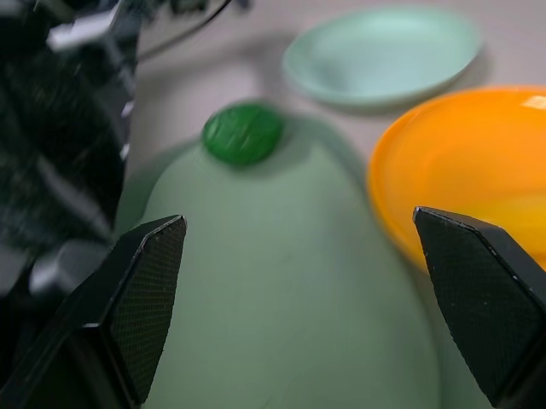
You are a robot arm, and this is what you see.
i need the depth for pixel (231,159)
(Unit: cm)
27.3
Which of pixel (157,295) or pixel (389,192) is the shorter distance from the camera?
pixel (157,295)
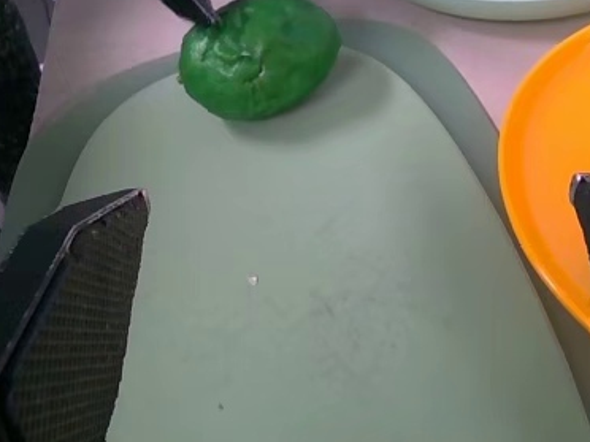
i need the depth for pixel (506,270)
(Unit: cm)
21.6
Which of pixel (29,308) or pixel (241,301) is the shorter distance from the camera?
pixel (29,308)
